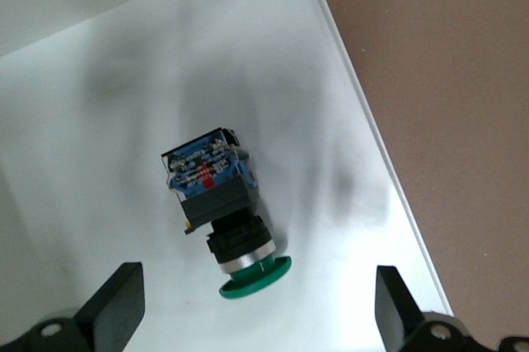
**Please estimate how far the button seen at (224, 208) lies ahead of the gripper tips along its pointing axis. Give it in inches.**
1.0 inches.

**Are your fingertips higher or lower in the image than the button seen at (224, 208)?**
Lower.

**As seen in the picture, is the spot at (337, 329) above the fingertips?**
No.

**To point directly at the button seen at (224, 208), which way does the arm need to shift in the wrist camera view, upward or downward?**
Up.

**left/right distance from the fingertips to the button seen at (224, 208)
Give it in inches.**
0.8 inches left.

